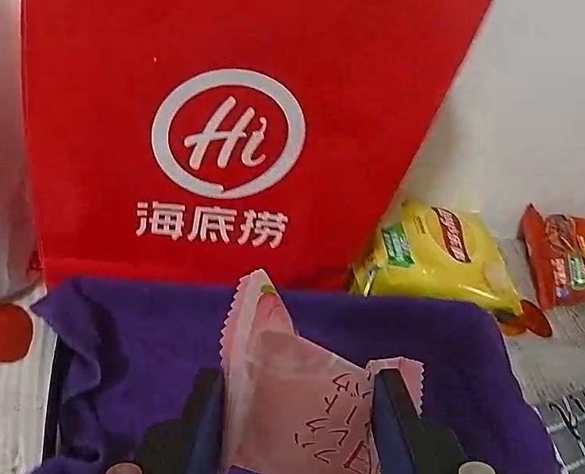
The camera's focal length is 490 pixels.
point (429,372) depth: 360 mm
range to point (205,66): 226 mm
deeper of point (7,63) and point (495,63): point (495,63)
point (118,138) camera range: 245 mm
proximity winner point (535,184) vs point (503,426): point (503,426)
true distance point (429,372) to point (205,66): 275 mm
